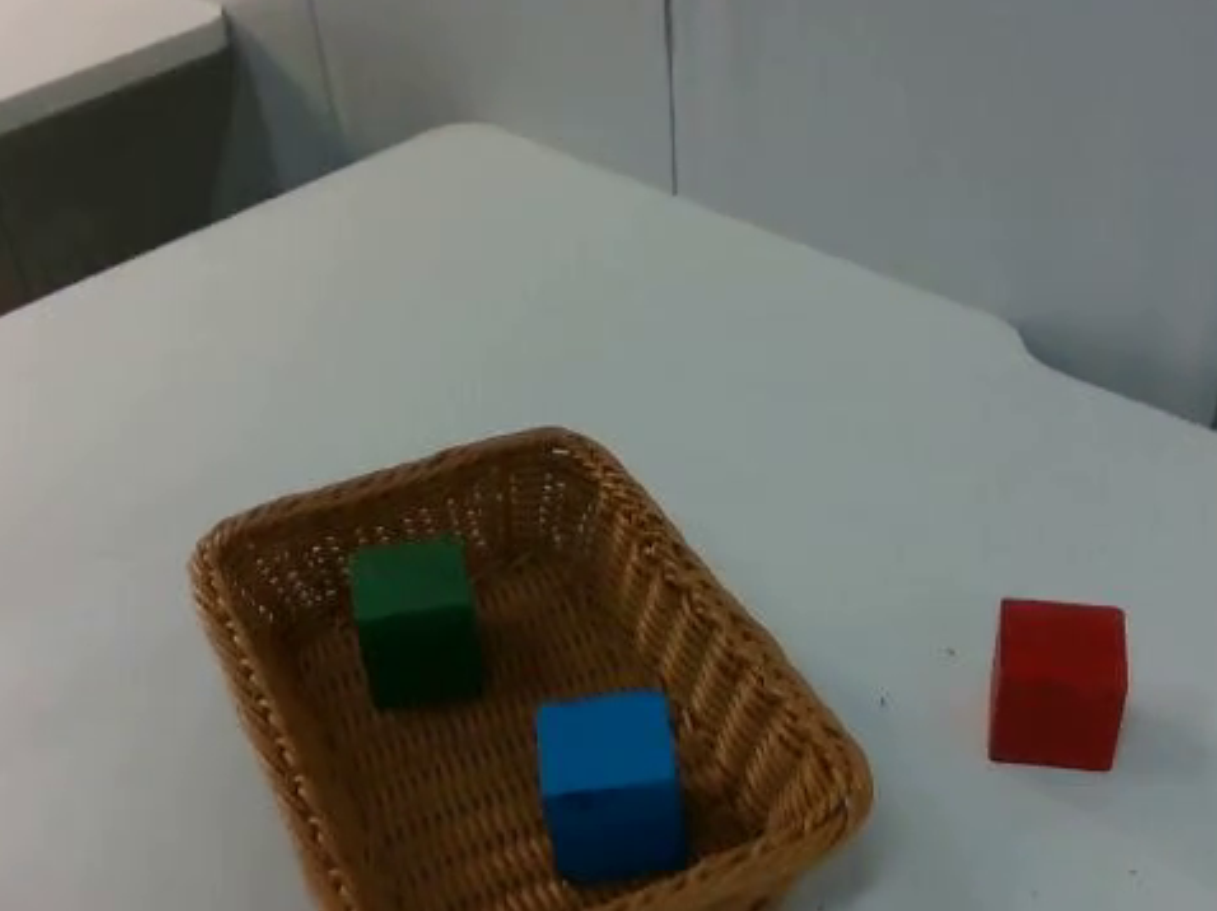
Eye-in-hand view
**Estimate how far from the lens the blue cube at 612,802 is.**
22.0 in

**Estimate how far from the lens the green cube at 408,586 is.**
25.5 in

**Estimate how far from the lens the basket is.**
24.6 in

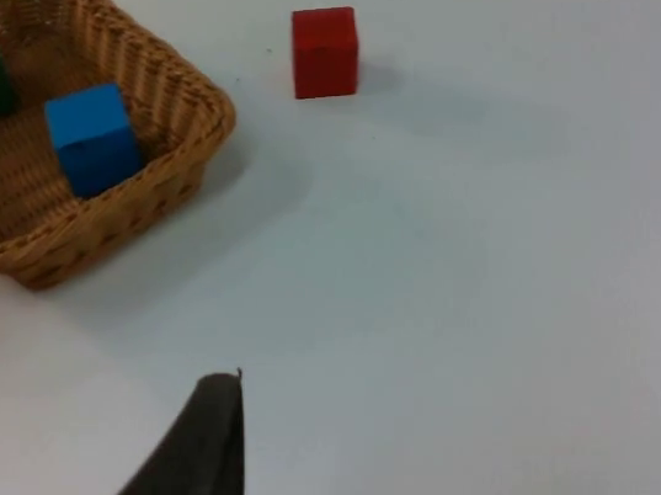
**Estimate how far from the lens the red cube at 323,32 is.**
22.2 in

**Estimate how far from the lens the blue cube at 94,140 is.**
19.1 in

